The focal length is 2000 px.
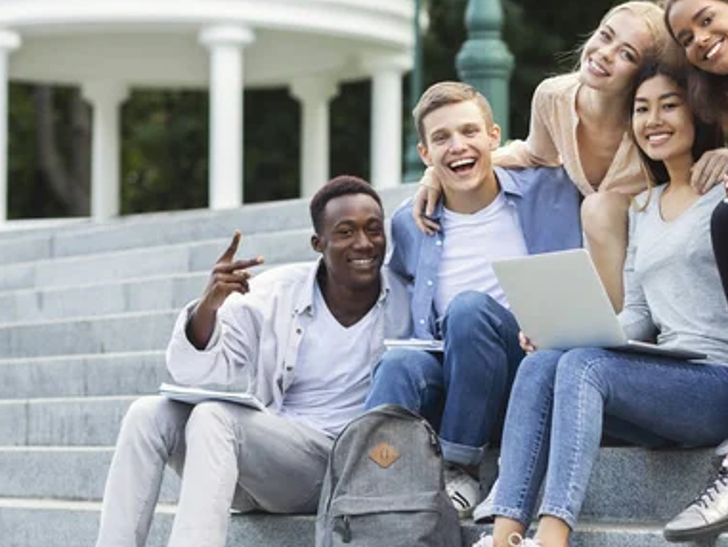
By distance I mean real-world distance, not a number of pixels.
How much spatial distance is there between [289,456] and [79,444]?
7.84ft

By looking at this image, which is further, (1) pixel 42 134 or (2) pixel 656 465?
(1) pixel 42 134

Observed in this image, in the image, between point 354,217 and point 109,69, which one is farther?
point 109,69

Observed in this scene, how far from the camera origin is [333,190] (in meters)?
6.04

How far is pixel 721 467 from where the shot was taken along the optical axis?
16.4ft

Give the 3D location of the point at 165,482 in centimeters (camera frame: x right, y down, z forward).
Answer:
(-71, 75, 714)

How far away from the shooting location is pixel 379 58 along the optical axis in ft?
63.2

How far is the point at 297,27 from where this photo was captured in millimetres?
17952

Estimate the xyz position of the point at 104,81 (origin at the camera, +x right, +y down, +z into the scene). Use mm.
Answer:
(-2738, -2024, 21206)

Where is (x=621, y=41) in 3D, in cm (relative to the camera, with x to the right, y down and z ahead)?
(74, -66, 570)

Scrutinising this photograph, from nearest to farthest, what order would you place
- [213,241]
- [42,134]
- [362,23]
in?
[213,241], [362,23], [42,134]

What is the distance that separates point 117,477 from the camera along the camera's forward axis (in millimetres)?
5747

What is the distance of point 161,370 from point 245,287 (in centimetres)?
270

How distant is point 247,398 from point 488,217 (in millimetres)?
941

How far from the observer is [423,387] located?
567 centimetres

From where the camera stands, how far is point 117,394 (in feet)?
27.9

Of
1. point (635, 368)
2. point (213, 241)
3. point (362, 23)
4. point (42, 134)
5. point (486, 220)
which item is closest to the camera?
point (635, 368)

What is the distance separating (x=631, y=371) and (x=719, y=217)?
47 cm

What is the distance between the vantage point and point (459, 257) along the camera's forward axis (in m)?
6.05

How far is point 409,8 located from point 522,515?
14.2 meters

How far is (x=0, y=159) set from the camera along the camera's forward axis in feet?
60.1

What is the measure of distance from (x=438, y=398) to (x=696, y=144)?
104 cm

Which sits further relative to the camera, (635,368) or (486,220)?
(486,220)
